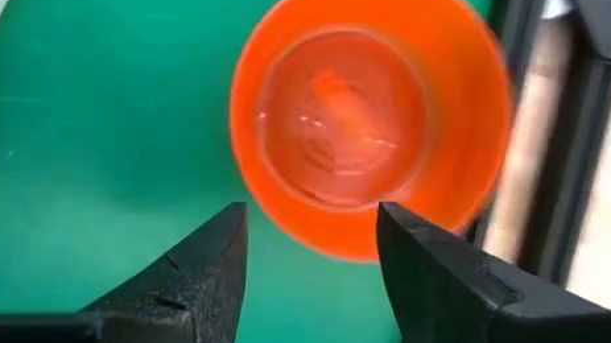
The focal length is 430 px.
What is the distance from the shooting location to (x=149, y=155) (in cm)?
19.3

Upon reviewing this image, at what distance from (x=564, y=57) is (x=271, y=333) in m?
0.200

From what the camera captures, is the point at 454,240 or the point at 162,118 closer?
the point at 454,240

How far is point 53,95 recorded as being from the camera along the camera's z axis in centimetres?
18.4

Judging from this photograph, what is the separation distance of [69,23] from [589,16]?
0.245m

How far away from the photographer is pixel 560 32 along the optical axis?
218mm

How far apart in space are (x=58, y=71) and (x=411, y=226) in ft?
0.558

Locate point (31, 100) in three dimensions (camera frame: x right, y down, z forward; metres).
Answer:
(-0.121, -0.031, 0.182)

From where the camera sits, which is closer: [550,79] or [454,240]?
[454,240]

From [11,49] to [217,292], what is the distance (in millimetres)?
172

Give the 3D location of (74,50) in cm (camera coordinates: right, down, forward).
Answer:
(-10.3, -5.4, 18.4)

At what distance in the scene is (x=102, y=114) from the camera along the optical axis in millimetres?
188

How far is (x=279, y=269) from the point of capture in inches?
8.14

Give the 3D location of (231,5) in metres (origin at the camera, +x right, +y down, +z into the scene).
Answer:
(-0.034, -0.077, 0.195)

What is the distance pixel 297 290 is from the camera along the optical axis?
8.28 inches

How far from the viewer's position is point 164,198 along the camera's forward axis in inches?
7.73

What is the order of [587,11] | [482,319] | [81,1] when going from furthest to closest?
[587,11], [81,1], [482,319]

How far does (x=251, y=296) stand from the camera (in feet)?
0.673

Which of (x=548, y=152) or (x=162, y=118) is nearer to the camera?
(x=162, y=118)

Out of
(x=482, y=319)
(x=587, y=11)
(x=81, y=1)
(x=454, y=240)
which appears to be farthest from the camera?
(x=587, y=11)

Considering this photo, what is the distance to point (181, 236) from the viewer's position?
0.198 m

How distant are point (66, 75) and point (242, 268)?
0.469 feet

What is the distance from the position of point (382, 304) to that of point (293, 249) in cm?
5.3
